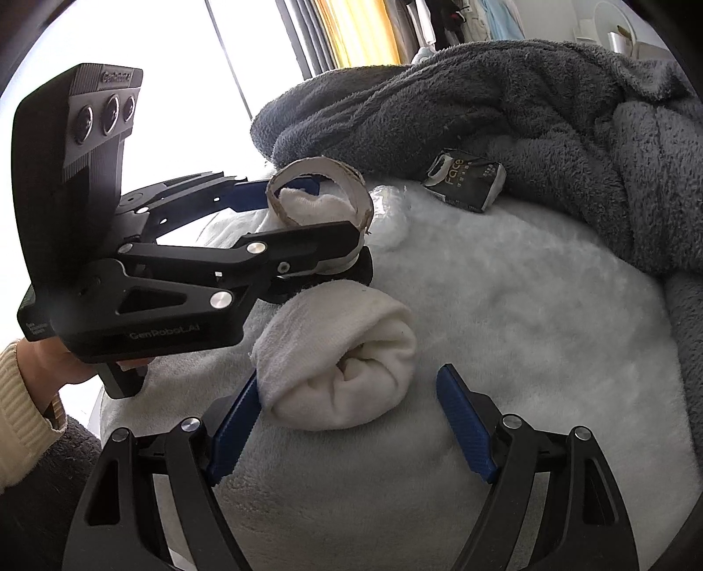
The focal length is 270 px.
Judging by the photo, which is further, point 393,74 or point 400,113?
point 393,74

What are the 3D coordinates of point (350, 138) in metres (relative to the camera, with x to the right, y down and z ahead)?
(0.000, -0.174, 0.261)

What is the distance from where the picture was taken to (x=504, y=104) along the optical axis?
195 mm

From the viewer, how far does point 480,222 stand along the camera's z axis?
0.199m

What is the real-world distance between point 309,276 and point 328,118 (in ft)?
0.761

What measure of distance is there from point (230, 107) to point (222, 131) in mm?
287

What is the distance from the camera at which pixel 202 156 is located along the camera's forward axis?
4.834 feet

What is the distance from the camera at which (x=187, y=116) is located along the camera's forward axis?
1273 mm

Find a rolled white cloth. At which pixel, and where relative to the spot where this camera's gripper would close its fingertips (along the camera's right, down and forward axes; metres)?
(343, 364), offset (-0.004, -0.010, -0.026)

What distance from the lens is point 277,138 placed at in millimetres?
343

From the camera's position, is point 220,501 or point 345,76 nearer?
point 220,501

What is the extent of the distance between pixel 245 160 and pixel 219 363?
2.272m

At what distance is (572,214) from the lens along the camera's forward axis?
172mm

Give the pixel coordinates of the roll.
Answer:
(320,175)

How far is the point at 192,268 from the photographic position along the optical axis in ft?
0.280

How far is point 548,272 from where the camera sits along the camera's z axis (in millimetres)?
142

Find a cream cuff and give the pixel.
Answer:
(26, 395)

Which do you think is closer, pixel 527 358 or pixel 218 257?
pixel 218 257

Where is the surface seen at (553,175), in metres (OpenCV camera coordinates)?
(0.174, -0.104, 0.166)

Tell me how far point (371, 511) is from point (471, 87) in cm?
33.9
